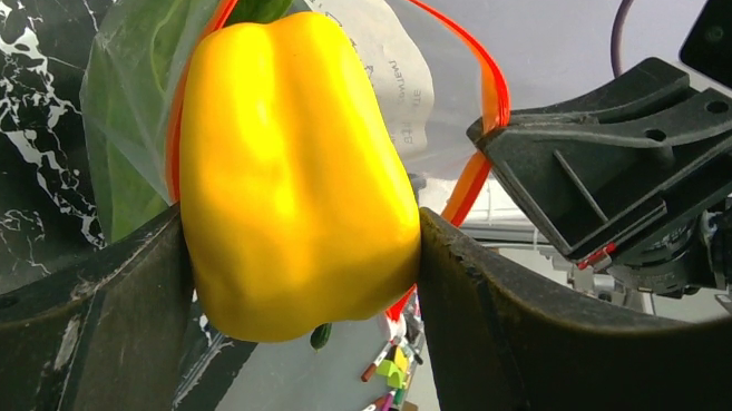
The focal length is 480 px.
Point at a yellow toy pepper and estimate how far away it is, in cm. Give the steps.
Location: (301, 209)
Opposite edges: (254, 23), (324, 321)
Size in pixels = √((324 − 254)² + (321 − 23)²) = 306 px
Real size ≈ 7.8 cm
Depth = focal length × real size / size in pixels = 480 × 7.8 / 306 = 12.2 cm
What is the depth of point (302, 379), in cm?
61.4
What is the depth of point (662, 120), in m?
0.21
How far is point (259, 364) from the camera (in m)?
0.54
